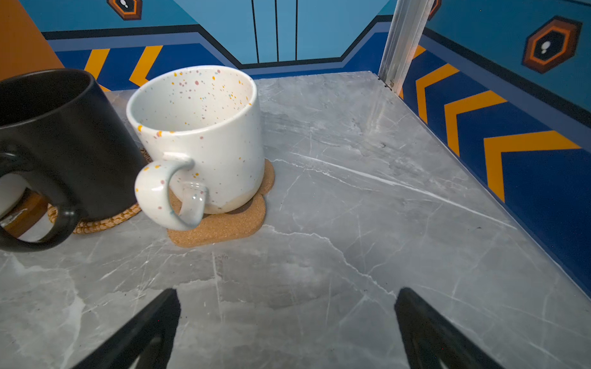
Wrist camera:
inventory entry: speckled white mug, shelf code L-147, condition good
### Where along the depth axis is the rattan coaster near (101, 224), counting from the camera? Use a full sentence.
The rattan coaster near (101, 224) lies at roughly 195 millimetres from the camera.

### Find the depth of point (446, 215). Use a full sentence.
From the viewpoint of this photo, point (446, 215) is 216 millimetres away.

### Say how far the paw-shaped coaster near (223, 230) is from the rattan coaster near (101, 224). Use a full sentence.
The direct distance between the paw-shaped coaster near (223, 230) and the rattan coaster near (101, 224) works out to 114 millimetres.

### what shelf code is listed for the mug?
the shelf code listed is L-147.

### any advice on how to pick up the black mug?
grip it firmly by the handle and keep it upright in case there's something in it.

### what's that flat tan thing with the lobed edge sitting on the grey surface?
it's a cork coaster.

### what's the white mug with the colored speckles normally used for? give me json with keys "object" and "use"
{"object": "speckled white mug", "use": "holding drinks like coffee or tea"}

### The paw-shaped coaster near (223, 230) — depth? Use a full sentence.
The photo places the paw-shaped coaster near (223, 230) at a depth of 193 millimetres.

